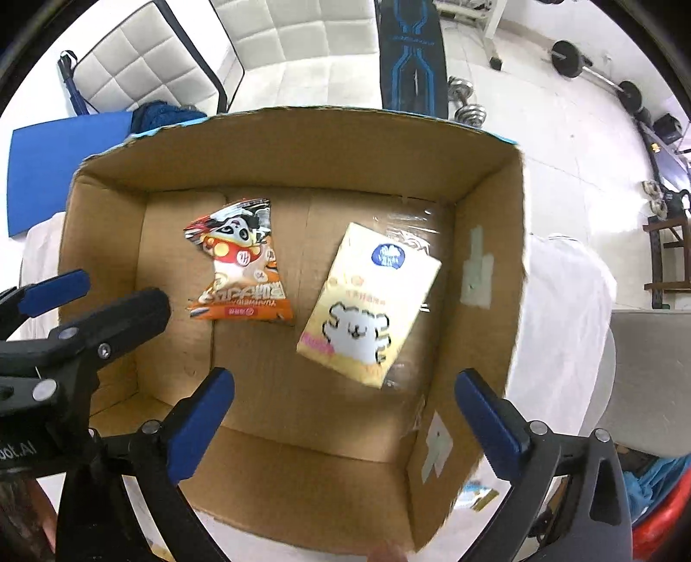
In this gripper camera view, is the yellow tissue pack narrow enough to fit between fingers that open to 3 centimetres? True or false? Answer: False.
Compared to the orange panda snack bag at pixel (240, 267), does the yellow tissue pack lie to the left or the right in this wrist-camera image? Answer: Right.
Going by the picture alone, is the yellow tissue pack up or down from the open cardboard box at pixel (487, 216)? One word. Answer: Down.
